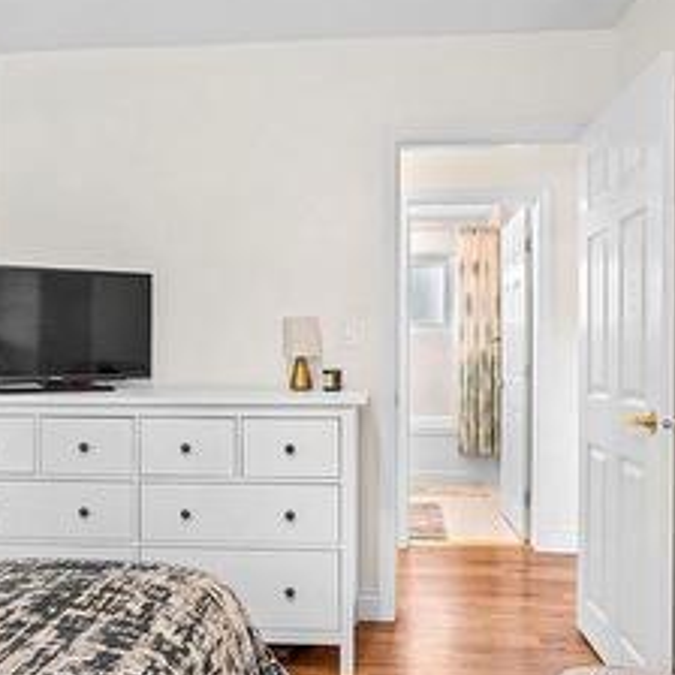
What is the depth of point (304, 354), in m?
3.400
